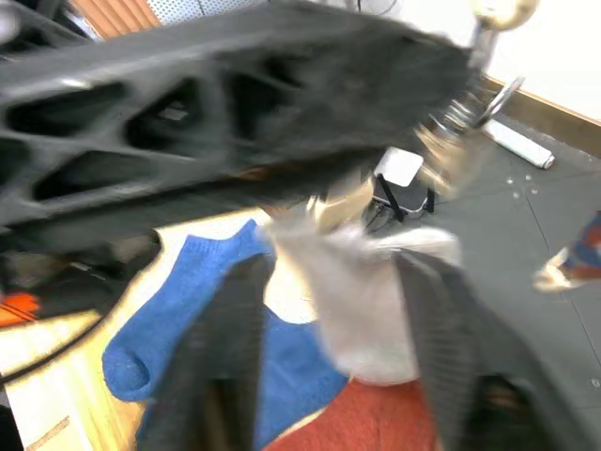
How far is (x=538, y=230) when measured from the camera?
88.9 cm

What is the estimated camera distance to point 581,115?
918mm

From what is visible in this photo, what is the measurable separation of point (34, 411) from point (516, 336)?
0.41 meters

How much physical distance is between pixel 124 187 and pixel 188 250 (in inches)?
11.69

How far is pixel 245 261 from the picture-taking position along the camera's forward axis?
0.308 feet

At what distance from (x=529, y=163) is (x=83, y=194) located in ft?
3.69

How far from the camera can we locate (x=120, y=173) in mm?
61

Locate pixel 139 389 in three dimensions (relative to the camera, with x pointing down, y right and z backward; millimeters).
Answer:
(130, -131, -291)

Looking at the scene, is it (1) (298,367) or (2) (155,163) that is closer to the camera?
(2) (155,163)

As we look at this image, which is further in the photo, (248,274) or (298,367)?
(298,367)

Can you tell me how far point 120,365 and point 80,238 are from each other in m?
0.28

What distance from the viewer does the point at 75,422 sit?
31.3cm

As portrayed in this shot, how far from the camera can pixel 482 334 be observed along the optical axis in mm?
65

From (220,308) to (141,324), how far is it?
0.29 m

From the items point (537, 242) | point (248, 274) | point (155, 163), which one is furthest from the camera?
point (537, 242)

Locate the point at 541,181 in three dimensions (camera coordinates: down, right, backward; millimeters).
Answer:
(-118, 621, -942)

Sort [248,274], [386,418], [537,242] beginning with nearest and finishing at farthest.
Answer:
[248,274] < [386,418] < [537,242]

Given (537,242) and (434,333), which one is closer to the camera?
(434,333)

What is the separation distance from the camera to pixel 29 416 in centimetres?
32.7

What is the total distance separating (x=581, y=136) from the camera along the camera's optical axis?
0.94 metres

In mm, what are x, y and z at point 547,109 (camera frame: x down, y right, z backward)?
(-318, 659, -973)

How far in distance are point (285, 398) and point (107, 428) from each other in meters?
0.16

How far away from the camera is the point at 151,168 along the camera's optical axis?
0.204ft
